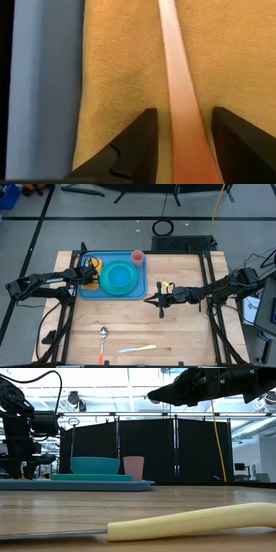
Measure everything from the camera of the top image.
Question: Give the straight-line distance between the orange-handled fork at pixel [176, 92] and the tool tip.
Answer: Measured at the fingertips, my distance to the orange-handled fork at pixel [176, 92] is 0.6 inches.

